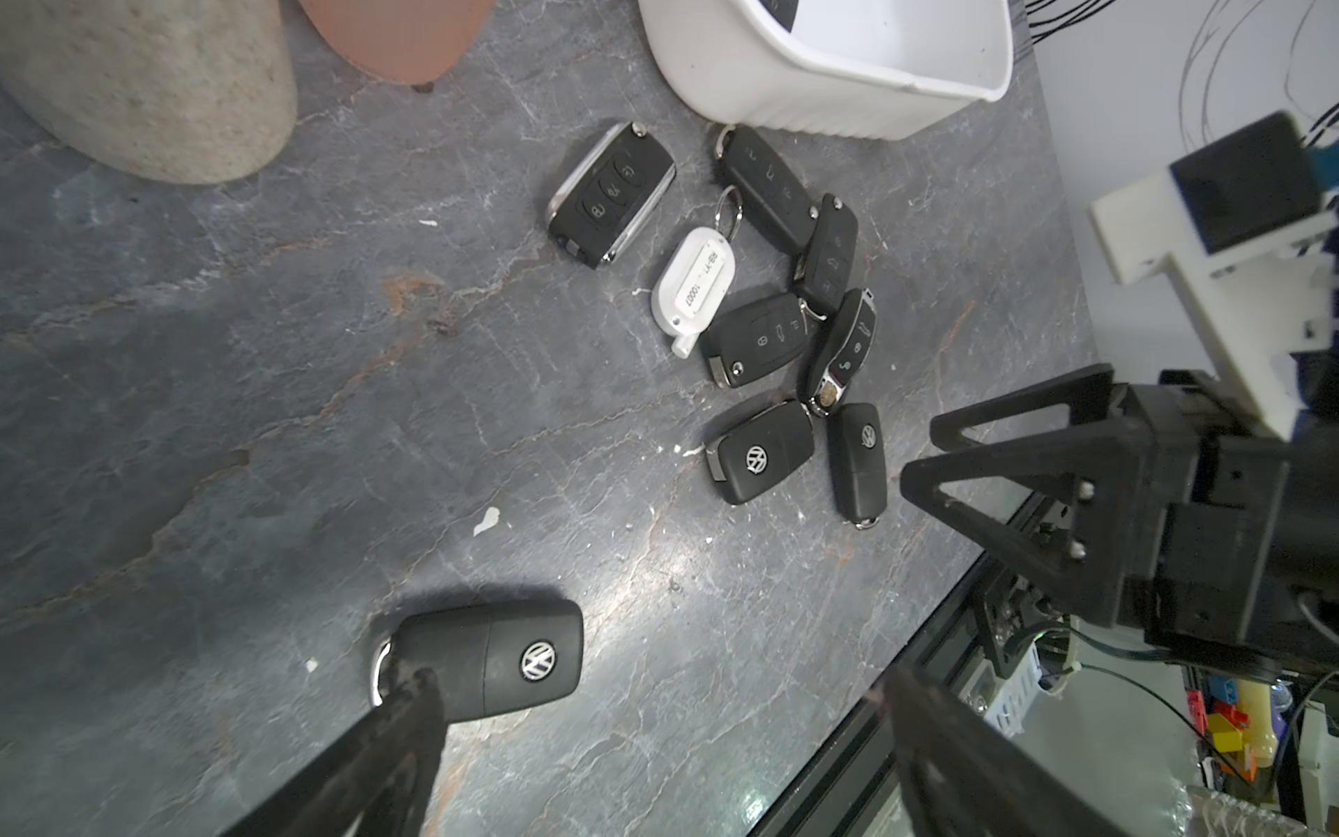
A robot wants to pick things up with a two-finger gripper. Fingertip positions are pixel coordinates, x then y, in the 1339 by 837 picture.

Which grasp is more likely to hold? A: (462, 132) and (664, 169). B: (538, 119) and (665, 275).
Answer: B

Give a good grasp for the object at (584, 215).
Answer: [[555, 146], [651, 250]]

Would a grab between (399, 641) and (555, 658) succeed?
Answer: No

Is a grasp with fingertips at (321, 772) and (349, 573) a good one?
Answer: No

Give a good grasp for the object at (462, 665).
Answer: [[476, 737], [490, 566]]

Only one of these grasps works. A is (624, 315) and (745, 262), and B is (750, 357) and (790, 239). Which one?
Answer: A

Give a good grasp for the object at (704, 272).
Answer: [[712, 218], [725, 408]]

